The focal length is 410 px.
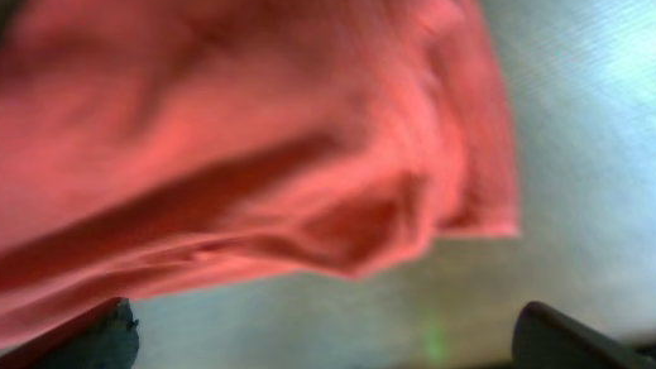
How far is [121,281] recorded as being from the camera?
0.818ft

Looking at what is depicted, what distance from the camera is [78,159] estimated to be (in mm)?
171

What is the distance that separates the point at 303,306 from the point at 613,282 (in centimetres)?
18.1

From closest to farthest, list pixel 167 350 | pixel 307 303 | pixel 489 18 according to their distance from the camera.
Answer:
1. pixel 489 18
2. pixel 307 303
3. pixel 167 350

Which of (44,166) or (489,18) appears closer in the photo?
(489,18)

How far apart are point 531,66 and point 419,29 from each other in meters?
0.046

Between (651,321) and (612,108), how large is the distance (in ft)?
0.561

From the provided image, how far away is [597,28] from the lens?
0.139 m

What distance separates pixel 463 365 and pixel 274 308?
0.149m

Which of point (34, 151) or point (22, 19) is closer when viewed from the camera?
point (22, 19)

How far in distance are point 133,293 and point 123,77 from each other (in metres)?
0.160

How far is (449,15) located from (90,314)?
133 mm

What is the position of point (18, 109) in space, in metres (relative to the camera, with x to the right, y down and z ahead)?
(-0.123, -0.030, 0.160)

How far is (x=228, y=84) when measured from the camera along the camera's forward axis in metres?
0.153

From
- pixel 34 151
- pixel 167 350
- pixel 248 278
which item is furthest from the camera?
pixel 167 350

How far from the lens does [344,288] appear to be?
252 mm

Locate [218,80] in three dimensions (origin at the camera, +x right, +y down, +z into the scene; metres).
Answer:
(-0.041, -0.039, 0.152)

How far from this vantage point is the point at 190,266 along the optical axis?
23.4cm

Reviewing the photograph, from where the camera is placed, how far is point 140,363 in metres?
0.348

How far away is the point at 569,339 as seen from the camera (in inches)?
3.01

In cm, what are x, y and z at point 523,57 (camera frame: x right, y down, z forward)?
(7.1, -4.6, 14.7)

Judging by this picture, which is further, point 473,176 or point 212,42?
point 473,176

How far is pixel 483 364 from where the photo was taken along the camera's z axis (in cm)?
30.3
